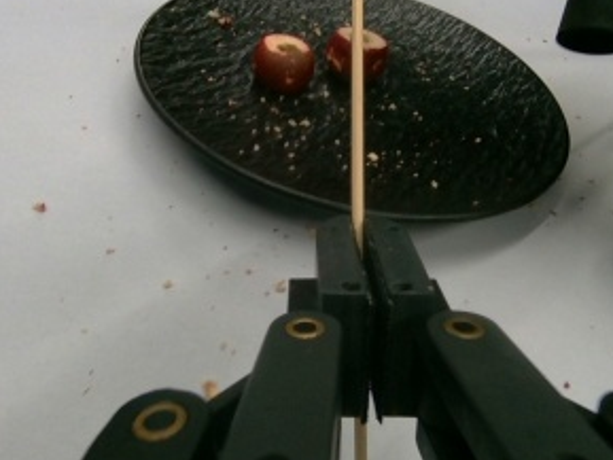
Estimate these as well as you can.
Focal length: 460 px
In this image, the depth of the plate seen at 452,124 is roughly 9 inches.
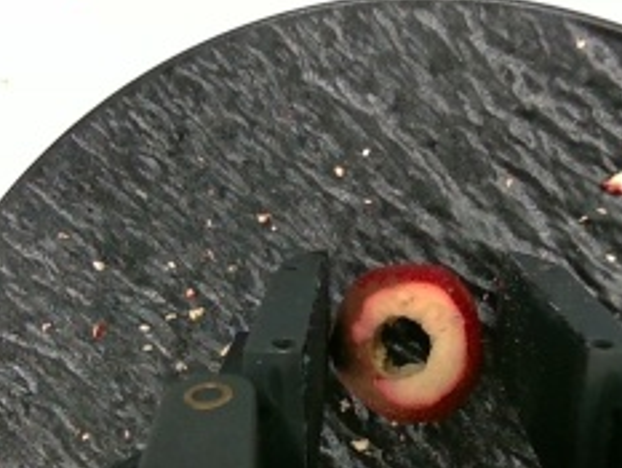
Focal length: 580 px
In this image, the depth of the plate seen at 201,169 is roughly 5 inches.
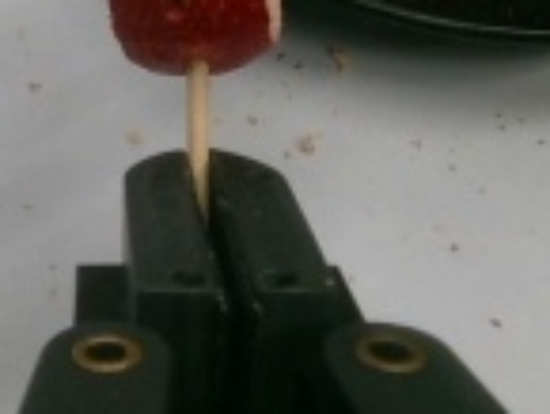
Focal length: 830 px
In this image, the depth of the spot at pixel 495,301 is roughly 7 inches.
